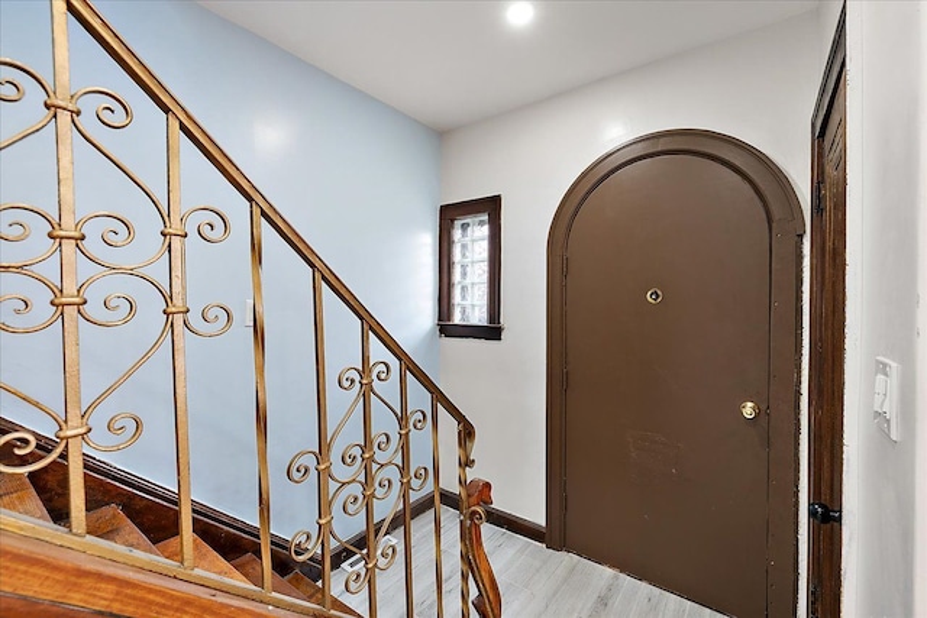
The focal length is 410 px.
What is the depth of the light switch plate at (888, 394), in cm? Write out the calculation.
Endpoints: (888, 358), (887, 437)
Real size: about 12.4 cm
Size in pixels = sqrt((888 - 887)^2 + (437 - 358)^2) = 79 px
Distance = focal length * real size / size in pixels = 410 * 12.4 / 79 = 64.4 cm
